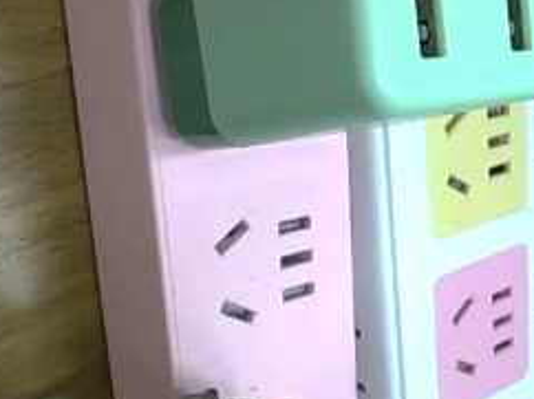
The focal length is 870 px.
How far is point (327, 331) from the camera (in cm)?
16.8
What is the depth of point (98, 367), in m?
0.168
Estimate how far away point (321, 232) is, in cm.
16.1
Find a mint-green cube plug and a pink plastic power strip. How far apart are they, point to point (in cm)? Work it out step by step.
Mint-green cube plug: at (349, 23), depth ≈ 10.0 cm
Pink plastic power strip: at (250, 254), depth ≈ 15.2 cm
Difference in the image plane ≈ 2.6 cm
Depth difference = 15.2 - 10.0 = 5.2 cm
Total distance = √(difference in the image plane² + depth difference²) = √(2.6² + 5.2²) = 5.8 cm
